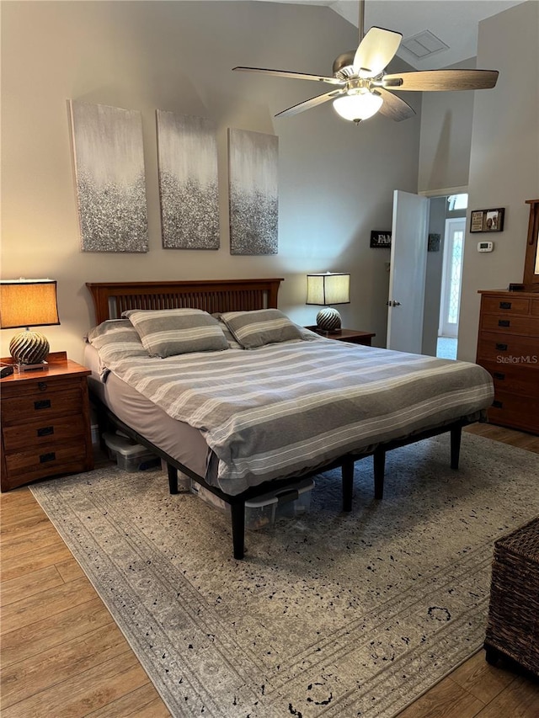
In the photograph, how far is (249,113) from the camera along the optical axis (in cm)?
419

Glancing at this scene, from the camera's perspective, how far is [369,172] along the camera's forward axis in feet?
16.9

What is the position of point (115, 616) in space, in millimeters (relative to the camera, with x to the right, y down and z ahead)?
(-597, 1001, 1861)

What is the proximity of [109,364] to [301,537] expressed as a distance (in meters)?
1.65

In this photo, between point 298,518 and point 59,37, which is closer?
point 298,518

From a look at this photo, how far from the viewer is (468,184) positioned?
4605 mm

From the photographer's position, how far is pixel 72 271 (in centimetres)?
348

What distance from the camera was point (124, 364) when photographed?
3.02m

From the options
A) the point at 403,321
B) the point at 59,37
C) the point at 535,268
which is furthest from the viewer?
the point at 403,321

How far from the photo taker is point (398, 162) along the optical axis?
5.37 meters

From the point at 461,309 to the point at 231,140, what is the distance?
2.72 meters

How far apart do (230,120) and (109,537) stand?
3409 mm

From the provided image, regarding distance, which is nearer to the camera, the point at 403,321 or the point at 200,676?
the point at 200,676

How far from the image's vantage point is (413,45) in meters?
4.81

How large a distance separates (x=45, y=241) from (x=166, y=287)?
3.07ft

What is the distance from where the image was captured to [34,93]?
3174 millimetres

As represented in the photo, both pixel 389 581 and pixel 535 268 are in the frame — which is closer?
pixel 389 581

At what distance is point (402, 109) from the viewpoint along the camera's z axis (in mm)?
2889

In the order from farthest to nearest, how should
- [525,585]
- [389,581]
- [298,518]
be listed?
[298,518] > [389,581] > [525,585]

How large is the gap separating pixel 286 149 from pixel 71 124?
196 cm

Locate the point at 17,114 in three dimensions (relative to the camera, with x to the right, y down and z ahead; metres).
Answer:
(-1.64, -1.59, 3.12)

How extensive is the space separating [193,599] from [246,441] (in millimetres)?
672

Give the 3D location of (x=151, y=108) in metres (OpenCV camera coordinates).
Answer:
(-0.91, -1.92, 3.67)
